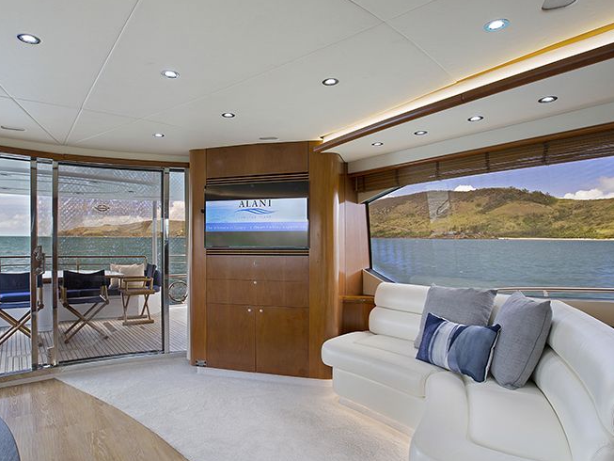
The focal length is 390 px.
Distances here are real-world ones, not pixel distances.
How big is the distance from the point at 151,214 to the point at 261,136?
188cm

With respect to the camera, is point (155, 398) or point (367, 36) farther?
point (155, 398)

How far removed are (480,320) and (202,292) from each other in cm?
278

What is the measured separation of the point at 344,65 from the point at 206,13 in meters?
0.88

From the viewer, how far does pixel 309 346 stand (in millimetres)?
3966

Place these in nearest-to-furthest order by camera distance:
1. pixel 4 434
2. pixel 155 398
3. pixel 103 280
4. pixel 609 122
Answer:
pixel 4 434
pixel 609 122
pixel 155 398
pixel 103 280

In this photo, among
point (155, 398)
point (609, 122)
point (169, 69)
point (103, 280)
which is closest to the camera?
point (169, 69)

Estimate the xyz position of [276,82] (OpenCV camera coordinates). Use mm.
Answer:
(-200, -949, 2558)

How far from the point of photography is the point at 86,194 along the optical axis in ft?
14.8

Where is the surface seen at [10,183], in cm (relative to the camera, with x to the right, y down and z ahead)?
(-488, -76, 620)

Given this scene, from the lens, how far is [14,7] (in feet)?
5.47

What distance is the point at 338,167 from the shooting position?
4191mm

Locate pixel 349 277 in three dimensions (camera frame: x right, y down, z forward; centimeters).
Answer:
(45, 52, 436)

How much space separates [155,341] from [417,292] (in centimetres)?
348

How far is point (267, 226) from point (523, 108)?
95.4 inches

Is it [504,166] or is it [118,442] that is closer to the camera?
[118,442]

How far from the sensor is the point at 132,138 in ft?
12.9

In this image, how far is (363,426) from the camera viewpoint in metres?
3.04

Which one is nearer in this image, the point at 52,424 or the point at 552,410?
the point at 552,410

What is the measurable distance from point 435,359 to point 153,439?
212 centimetres

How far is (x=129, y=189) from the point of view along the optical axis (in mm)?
4809

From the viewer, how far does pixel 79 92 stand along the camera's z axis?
104 inches

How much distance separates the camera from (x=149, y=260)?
489cm
